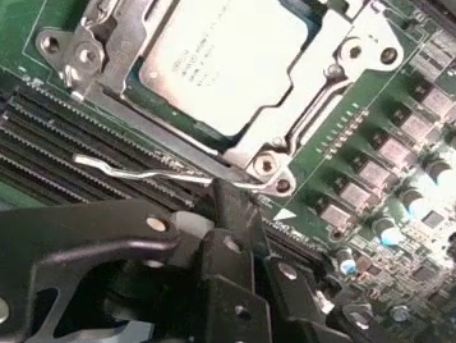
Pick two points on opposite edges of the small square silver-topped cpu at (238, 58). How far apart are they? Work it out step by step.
Real span ≈ 4.3 cm
Endpoints: (170, 19), (289, 87)
Apparent span = √((289 - 170)² + (87 - 19)²) = 137 px
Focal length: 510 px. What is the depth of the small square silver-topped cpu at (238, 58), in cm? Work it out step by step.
Depth = focal length × real span / apparent span = 510 × 4.3 / 137 = 16.0 cm
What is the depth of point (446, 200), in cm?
19.4
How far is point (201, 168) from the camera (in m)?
0.19
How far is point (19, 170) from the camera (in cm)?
18.5
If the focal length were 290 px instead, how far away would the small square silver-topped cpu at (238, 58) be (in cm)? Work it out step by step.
Depth = focal length × real span / apparent span = 290 × 4.3 / 137 = 9.1 cm
